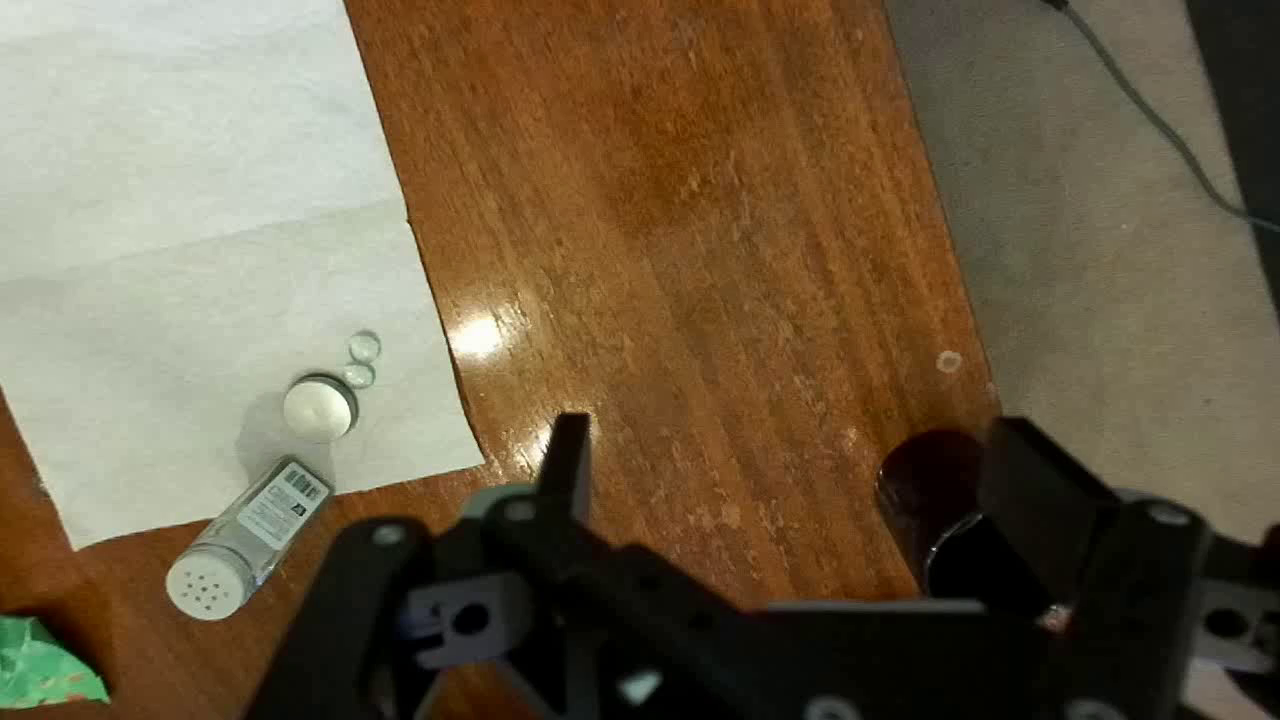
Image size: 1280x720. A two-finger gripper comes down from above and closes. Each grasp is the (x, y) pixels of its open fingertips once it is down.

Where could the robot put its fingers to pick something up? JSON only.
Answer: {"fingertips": [[189, 520], [282, 587]]}

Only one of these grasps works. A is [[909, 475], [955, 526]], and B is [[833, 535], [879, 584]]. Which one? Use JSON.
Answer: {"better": "A", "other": "misses"}

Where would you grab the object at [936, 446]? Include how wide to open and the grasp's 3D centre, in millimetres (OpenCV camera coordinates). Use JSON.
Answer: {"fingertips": [[873, 571], [981, 463]], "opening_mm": 87, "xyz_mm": [159, 89, 418]}

